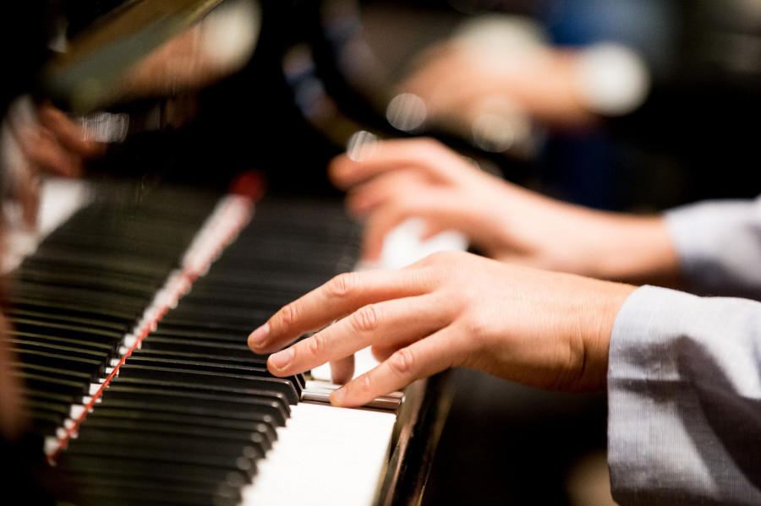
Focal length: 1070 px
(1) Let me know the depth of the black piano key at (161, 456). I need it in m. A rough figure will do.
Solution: 0.51 m
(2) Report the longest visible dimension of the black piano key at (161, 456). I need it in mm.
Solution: 90 mm
